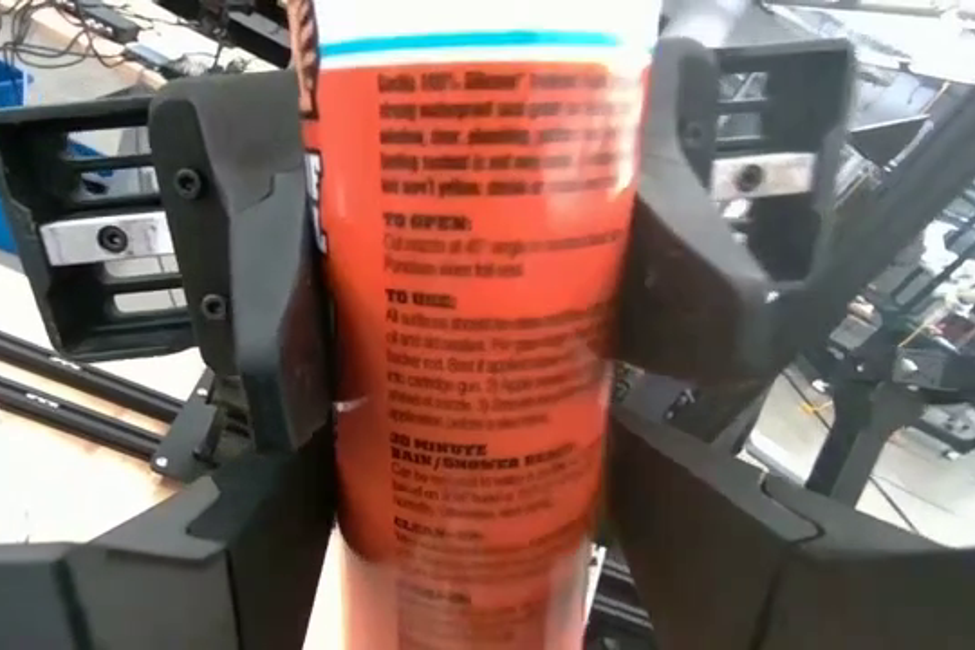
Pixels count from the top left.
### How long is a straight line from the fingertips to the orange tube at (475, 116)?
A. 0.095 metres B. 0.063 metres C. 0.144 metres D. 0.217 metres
B

